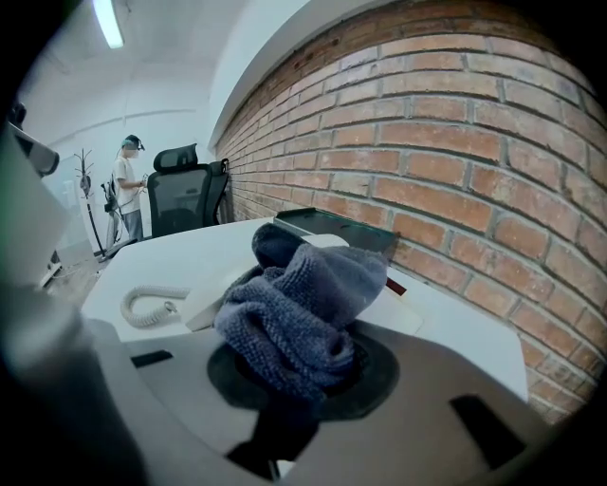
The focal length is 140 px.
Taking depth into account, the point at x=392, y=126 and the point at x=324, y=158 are twenty centimetres apart.
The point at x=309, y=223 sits thirty-one centimetres from the camera.
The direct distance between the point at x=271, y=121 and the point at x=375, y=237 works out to sixty-eight centimetres.
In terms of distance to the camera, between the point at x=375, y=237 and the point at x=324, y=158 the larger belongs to the point at x=324, y=158.
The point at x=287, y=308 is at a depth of six centimetres.
